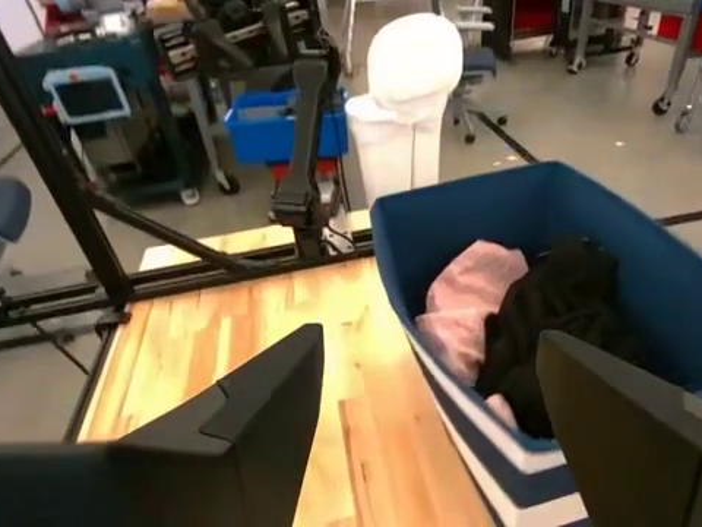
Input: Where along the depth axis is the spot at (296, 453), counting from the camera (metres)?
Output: 0.086 metres.
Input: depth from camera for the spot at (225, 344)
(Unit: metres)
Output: 0.790 metres.
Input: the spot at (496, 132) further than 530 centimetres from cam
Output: No.
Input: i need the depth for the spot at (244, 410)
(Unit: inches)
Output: 2.6 inches.
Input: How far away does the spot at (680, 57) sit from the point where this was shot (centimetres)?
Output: 283.1 centimetres.
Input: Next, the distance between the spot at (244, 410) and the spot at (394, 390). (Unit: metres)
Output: 0.626 metres.
